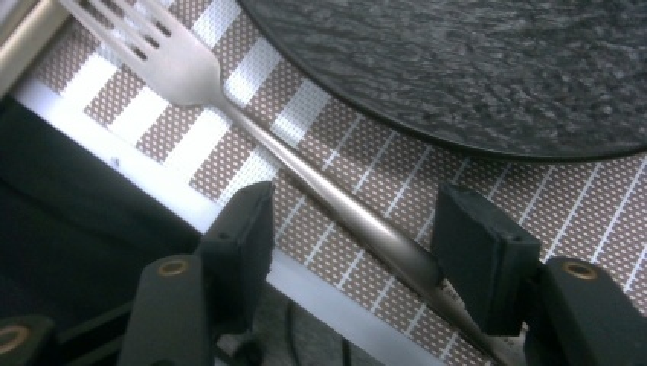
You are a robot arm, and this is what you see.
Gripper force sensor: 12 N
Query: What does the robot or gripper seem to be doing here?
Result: It seems to be picking up or setting down a piece of cutlery at a place setting.
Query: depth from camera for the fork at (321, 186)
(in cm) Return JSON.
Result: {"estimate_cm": 10.9}
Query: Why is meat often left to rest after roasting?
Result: Resting helps the meat keep its juices when it is cut.
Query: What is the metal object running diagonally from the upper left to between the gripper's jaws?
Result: It is a fork.
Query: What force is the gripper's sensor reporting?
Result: The gripper's force sensor is reporting 12 N.
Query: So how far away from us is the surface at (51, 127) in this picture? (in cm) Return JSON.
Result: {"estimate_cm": 11.4}
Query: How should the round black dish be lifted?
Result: By its rim, keeping it level.
